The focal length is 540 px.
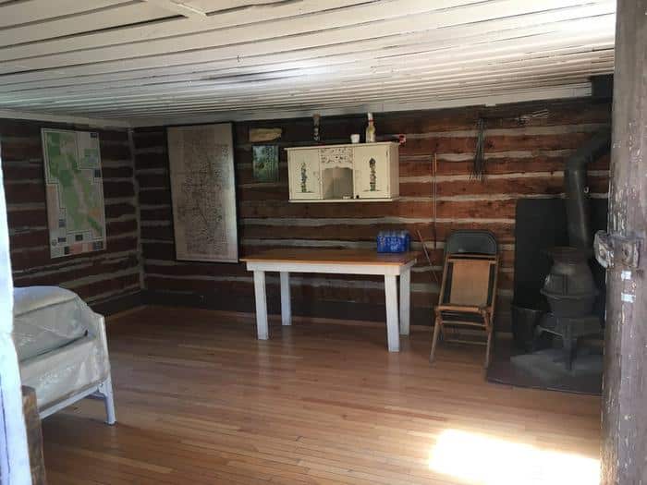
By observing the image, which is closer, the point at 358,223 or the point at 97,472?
the point at 97,472

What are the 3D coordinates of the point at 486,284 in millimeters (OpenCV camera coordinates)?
(1499, 391, 5004)

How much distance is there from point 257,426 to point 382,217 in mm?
2813

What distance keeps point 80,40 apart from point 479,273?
12.4ft

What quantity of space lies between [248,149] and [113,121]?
5.43 ft

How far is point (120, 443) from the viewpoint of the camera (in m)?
3.44

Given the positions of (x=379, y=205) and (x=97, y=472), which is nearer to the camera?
(x=97, y=472)

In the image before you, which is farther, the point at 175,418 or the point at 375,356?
the point at 375,356

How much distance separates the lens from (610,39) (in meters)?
2.98

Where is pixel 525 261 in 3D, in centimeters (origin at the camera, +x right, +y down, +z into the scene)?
(194, 19, 523)

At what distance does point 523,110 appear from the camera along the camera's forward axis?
509cm

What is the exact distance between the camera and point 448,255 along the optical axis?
5234 millimetres

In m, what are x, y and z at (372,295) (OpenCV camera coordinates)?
(0.54, 0.58, 5.95)

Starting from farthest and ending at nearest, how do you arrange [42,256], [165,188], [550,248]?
[165,188]
[42,256]
[550,248]

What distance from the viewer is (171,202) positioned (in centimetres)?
667

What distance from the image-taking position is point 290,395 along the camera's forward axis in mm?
4113

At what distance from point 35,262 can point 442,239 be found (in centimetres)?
416

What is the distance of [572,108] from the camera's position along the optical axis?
4.93m

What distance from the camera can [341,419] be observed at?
3.68 meters

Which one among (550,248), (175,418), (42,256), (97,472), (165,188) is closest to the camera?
(97,472)

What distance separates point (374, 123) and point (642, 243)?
166 inches

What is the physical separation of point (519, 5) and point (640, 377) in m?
1.59

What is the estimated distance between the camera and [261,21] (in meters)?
2.50
